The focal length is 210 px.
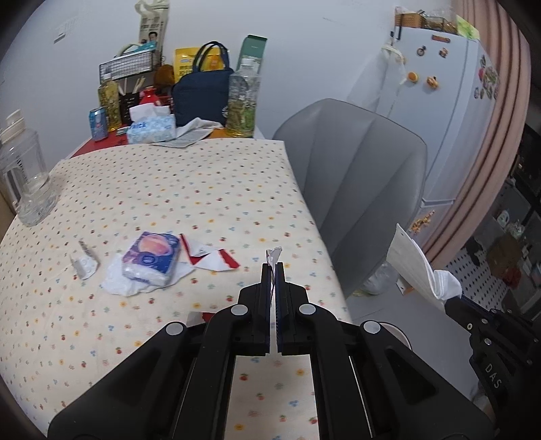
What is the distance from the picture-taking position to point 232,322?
0.070 metres

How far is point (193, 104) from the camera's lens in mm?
537

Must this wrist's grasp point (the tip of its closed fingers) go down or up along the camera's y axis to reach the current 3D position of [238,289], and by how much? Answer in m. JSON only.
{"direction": "down", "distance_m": 0.047}

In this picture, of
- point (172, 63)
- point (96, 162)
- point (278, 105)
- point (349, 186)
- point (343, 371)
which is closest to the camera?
point (343, 371)

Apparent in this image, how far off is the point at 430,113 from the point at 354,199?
653 millimetres

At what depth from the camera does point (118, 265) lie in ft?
0.649

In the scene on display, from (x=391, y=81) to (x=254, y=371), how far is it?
48.63 inches

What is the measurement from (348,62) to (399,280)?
1320mm

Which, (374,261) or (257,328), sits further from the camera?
(374,261)

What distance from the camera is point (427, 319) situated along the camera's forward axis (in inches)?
35.96

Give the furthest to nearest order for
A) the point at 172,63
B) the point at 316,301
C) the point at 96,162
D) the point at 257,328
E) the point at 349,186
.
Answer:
the point at 172,63 > the point at 349,186 > the point at 96,162 > the point at 316,301 > the point at 257,328

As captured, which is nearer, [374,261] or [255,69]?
[374,261]

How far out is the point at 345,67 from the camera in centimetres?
81.8

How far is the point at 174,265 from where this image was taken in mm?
225

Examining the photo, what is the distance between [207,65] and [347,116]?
0.518 m

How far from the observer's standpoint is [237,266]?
22.4 cm

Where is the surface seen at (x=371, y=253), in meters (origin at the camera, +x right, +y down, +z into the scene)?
(0.257, 0.094, 0.479)

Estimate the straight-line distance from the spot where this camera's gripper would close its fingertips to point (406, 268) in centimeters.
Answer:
12.0

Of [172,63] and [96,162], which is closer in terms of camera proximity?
[96,162]

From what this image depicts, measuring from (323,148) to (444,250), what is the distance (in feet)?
3.773

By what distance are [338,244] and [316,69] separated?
0.832 metres

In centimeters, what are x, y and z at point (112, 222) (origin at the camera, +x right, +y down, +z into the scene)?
(-24.8, 0.9, 25.9)

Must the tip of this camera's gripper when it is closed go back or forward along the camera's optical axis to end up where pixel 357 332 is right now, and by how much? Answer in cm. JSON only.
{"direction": "back", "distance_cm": 6.3}

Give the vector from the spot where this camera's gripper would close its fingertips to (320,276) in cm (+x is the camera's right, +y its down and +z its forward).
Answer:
(6.4, 4.0, 11.9)

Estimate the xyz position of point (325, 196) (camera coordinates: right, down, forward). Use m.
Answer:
(0.172, -0.062, 0.628)

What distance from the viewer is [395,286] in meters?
1.104

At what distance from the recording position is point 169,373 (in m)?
0.044
